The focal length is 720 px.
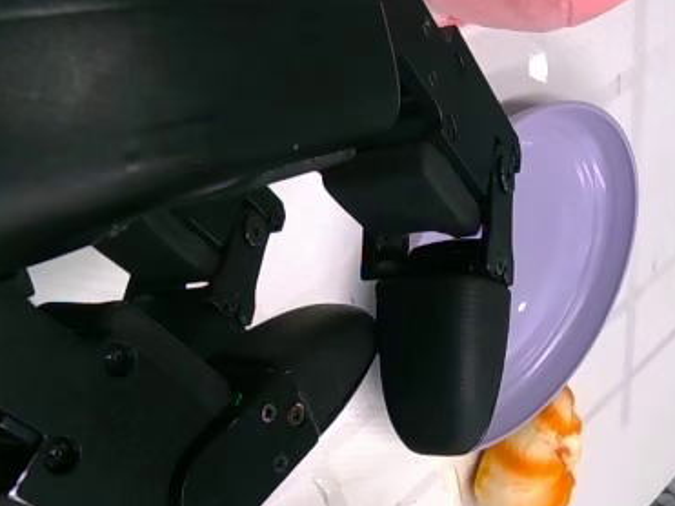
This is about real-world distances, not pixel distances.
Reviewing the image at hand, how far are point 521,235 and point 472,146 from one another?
0.270 meters

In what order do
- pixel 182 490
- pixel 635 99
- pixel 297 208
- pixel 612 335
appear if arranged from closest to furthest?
pixel 182 490 → pixel 297 208 → pixel 635 99 → pixel 612 335

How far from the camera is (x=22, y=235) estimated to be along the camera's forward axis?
66 millimetres

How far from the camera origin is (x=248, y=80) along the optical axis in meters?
0.077

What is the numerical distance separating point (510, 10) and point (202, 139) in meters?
0.205

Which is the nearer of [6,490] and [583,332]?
[6,490]

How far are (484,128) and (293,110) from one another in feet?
0.227

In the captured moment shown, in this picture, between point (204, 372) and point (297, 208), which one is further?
point (297, 208)

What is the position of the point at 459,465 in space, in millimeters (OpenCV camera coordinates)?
(79, 138, 455)

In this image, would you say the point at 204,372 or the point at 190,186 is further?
the point at 204,372

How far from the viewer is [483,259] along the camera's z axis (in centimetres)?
14.3

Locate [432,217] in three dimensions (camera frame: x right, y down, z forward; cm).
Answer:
(1.8, -0.7, 13.6)

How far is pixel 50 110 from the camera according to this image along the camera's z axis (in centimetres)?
6.5

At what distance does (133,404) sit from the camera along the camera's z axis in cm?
9.1

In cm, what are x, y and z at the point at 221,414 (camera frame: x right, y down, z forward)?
(-1.6, 2.3, 10.2)

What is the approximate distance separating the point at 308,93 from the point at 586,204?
0.370 meters

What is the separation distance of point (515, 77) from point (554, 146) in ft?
0.160

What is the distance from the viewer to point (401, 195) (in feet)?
0.432

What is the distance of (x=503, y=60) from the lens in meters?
0.344

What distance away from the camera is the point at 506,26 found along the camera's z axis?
0.878 ft

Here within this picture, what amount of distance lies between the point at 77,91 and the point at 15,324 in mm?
29

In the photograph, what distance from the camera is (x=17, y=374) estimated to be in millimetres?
80

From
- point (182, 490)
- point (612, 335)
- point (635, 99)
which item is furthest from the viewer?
point (612, 335)
